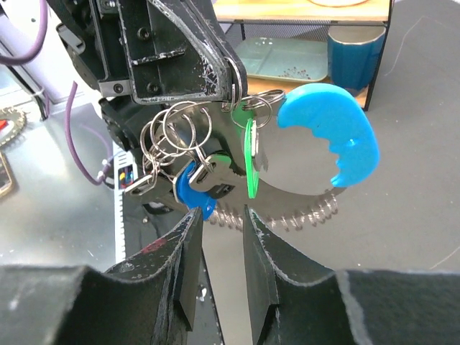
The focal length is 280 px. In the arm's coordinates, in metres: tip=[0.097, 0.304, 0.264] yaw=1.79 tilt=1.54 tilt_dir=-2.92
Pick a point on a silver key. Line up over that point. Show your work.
Silver key: pixel (216, 176)
Going straight down, the gripper lands at: (259, 315)
Gap right in the picture ≈ -0.001 m
Gap up in the picture ≈ 0.014 m
Picture right, in the arm's axes = (cos(yaw), sin(yaw)) = (cos(1.79), sin(1.79)) = (-0.217, 0.976)
Picture up, in the arm's axes = (-sin(yaw), cos(yaw)) = (-0.976, -0.217)
Move = gap right × picture right + gap up × picture up = -0.001 × (-0.217, 0.976) + 0.014 × (-0.976, -0.217) = (-0.013, -0.004) m
Target = tip + move = (0.097, 0.304) + (-0.013, -0.004) = (0.084, 0.300) m
Distance to move = √((-0.013)² + (-0.004)²) = 0.014 m
Lined up to begin with (within 0.02 m)? 0.014 < 0.02, so yes
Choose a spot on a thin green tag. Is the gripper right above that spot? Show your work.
Thin green tag: pixel (249, 162)
Going straight down, the gripper lands at: (259, 315)
Gap right in the picture ≈ 0.017 m, after correcting for the viewing angle (in raw pixels, the point is left of the landing spot)
Gap up in the picture ≈ 0.008 m
Picture right, in the arm's axes = (cos(yaw), sin(yaw)) = (cos(1.79), sin(1.79)) = (-0.217, 0.976)
Picture up, in the arm's axes = (-sin(yaw), cos(yaw)) = (-0.976, -0.217)
Move = gap right × picture right + gap up × picture up = 0.017 × (-0.217, 0.976) + 0.008 × (-0.976, -0.217) = (-0.011, 0.015) m
Target = tip + move = (0.097, 0.304) + (-0.011, 0.015) = (0.086, 0.319) m
Distance to move = √((-0.011)² + 0.015²) = 0.019 m
Lined up (within 0.02 m)? 0.019 < 0.02, so yes
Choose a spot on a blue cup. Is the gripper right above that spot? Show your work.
Blue cup: pixel (356, 54)
Going straight down, the gripper lands at: (259, 315)
Gap right in the picture ≈ 0.181 m
Gap up in the picture ≈ 0.334 m
Picture right, in the arm's axes = (cos(yaw), sin(yaw)) = (cos(1.79), sin(1.79)) = (-0.217, 0.976)
Picture up, in the arm's axes = (-sin(yaw), cos(yaw)) = (-0.976, -0.217)
Move = gap right × picture right + gap up × picture up = 0.181 × (-0.217, 0.976) + 0.334 × (-0.976, -0.217) = (-0.365, 0.104) m
Target = tip + move = (0.097, 0.304) + (-0.365, 0.104) = (-0.268, 0.408) m
Distance to move = √((-0.365)² + 0.104²) = 0.380 m
Lined up (within 0.02 m)? 0.380 ≥ 0.02, so no
